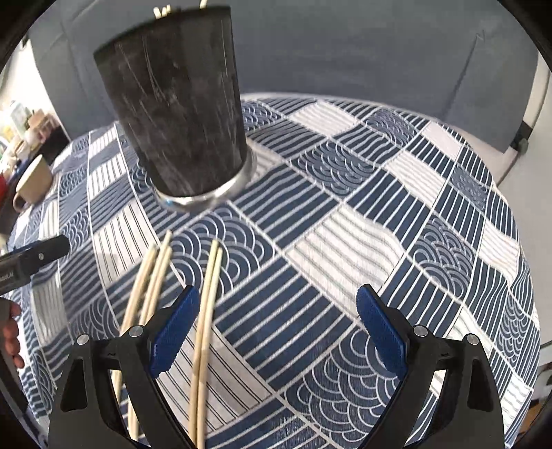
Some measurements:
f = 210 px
<question>I'm trying to tell which is farther from the camera, the checked desk near (345, 242) or the black holder near (179, 117).</question>
<answer>checked desk</answer>
<question>Looking at this photo, what's the depth of the spot at pixel (144, 139), in centimeters? Round it. Leave out the unit.</question>
<answer>12</answer>
<question>For my depth test, please say which of the spot at pixel (340, 86) and the spot at pixel (140, 78) is the farther object.</question>
<answer>spot at pixel (340, 86)</answer>
<question>In this picture, how far from the camera is the spot at pixel (304, 411), in centimeters? Round it. Leave out the unit.</question>
<answer>10</answer>
<question>Tell me which of the spot at pixel (272, 352) and the spot at pixel (263, 296) sits nearer to the lens.</question>
<answer>spot at pixel (272, 352)</answer>
<question>The spot at pixel (325, 271) is how far from the camera, in centimeters? Round it. Leave out the unit.</question>
<answer>15</answer>
